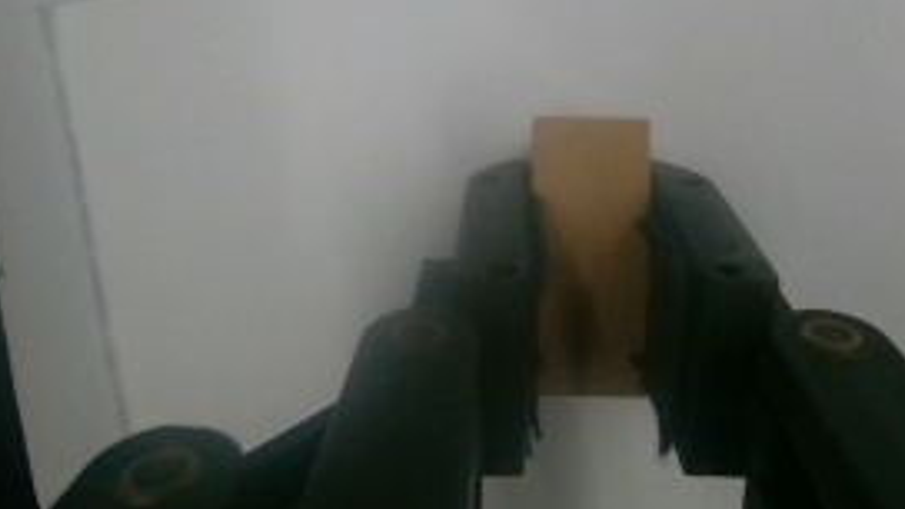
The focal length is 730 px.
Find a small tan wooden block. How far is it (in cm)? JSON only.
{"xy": [590, 177], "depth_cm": 9.0}
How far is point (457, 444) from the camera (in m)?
0.057
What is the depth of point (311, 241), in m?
0.113
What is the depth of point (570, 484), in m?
0.112
